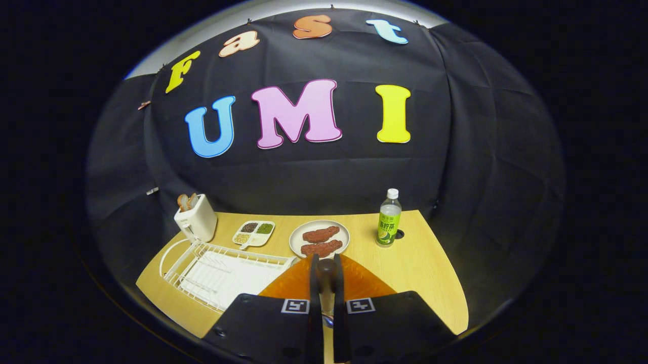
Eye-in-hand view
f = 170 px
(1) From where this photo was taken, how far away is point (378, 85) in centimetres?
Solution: 52.4 cm
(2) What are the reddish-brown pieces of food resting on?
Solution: A round plate
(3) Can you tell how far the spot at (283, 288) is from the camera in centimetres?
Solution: 7.8 cm
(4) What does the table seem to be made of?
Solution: Light-coloured wood
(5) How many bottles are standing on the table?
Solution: There is one bottle on the table.
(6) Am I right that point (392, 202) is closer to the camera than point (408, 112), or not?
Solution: Yes
